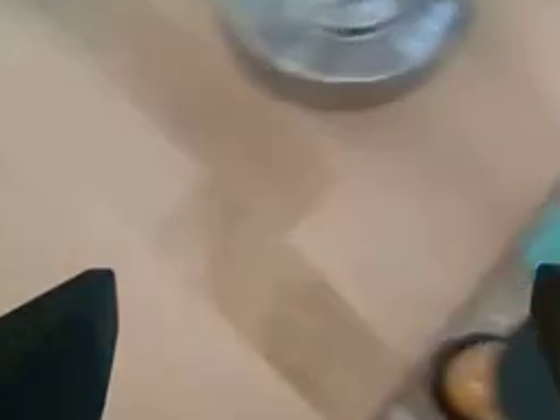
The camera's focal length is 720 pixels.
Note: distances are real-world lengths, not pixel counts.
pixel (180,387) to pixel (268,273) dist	7 cm
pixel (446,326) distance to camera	35 cm
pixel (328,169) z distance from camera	37 cm
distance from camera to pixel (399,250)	36 cm
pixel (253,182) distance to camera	37 cm
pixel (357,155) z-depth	37 cm
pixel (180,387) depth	34 cm
